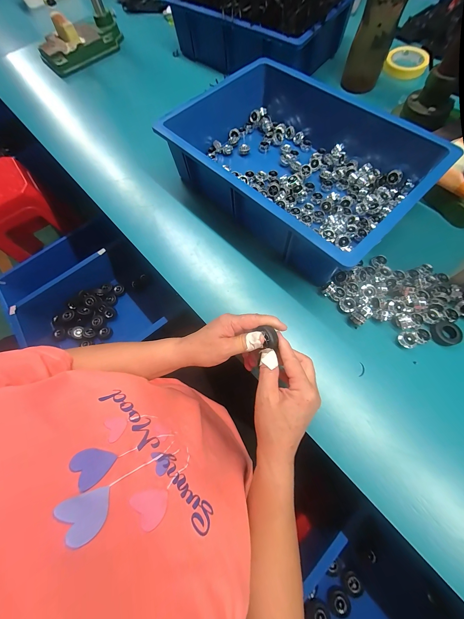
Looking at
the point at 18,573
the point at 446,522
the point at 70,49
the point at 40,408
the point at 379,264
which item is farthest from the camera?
the point at 70,49

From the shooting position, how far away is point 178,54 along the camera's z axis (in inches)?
29.29

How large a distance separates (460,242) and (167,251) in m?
0.589

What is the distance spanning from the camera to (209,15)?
614 millimetres

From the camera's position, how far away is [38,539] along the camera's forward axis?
131mm

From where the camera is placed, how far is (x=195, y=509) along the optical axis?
7.75 inches

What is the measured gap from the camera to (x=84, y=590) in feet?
0.413

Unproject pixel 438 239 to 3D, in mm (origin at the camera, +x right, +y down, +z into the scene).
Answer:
(423, -145, 459)

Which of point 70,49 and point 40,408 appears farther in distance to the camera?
point 70,49

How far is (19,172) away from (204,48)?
1.022 meters

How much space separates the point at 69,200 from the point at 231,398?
3.922ft

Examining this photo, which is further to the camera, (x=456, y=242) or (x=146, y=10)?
(x=146, y=10)

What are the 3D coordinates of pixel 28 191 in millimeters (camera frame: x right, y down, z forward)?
(-939, -550, 1039)

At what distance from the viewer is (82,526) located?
0.145 metres

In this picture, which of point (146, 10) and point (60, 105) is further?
point (60, 105)

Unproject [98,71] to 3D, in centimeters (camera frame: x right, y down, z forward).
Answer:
(-49.6, -88.9, 82.7)

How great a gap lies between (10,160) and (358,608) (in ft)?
6.695

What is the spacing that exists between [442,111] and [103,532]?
0.852 meters

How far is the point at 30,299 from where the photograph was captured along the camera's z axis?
0.643 meters

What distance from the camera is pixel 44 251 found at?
1.130 meters

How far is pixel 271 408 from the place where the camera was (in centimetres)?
25.3

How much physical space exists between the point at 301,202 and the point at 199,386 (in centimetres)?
47.2

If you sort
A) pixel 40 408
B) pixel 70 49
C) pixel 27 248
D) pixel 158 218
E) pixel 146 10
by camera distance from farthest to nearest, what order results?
pixel 27 248
pixel 146 10
pixel 70 49
pixel 158 218
pixel 40 408
